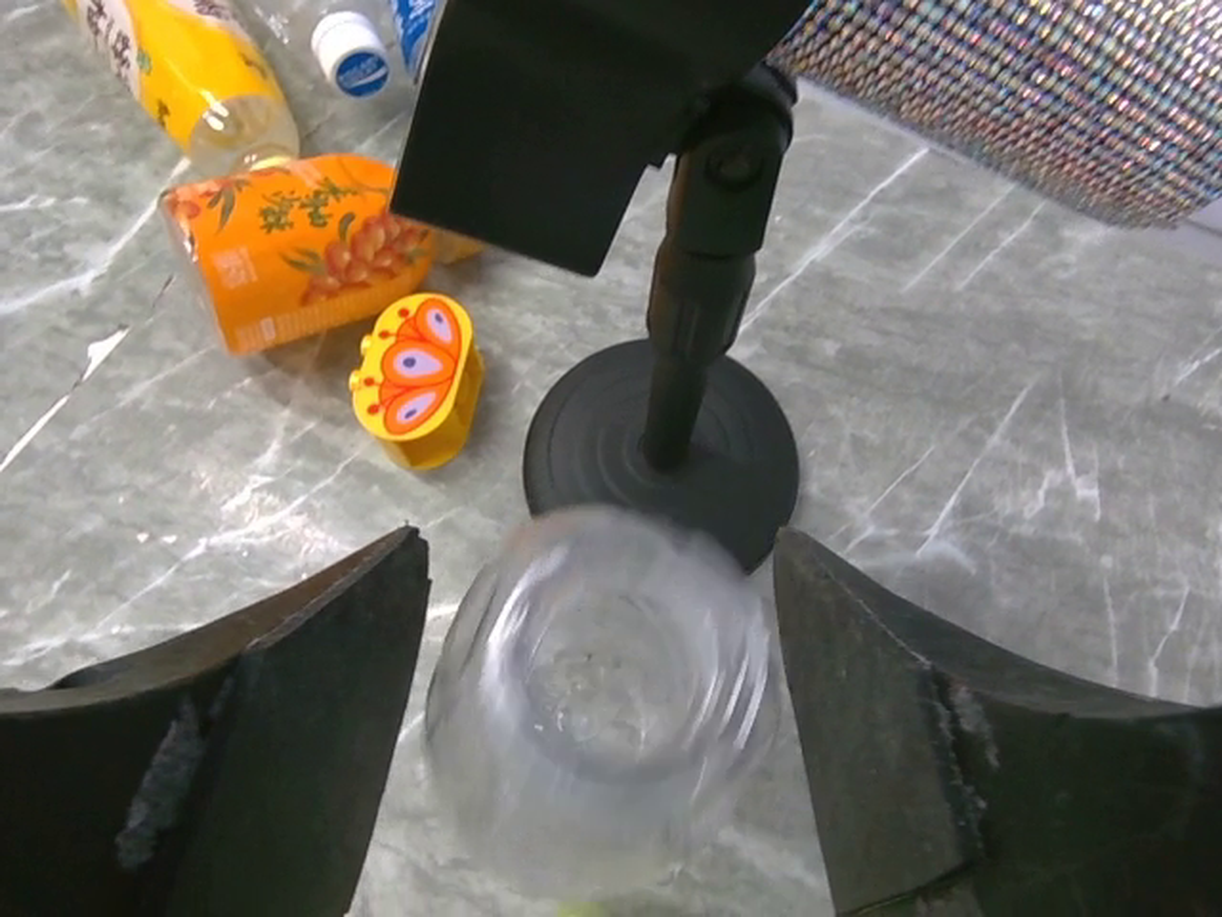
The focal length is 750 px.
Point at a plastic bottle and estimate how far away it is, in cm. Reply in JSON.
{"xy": [184, 56], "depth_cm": 31.3}
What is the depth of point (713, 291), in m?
0.172
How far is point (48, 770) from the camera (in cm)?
5.4
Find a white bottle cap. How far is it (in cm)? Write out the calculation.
Position in the image: (346, 42)
Endpoints: (324, 69), (379, 39)
Span in the image = sqrt((379 - 324)^2 + (69 - 39)^2) = 63 px
True span ≈ 2.8 cm
Depth = focal length * true span / span in the image = 750 * 2.8 / 63 = 33.3 cm
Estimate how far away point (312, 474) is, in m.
0.302
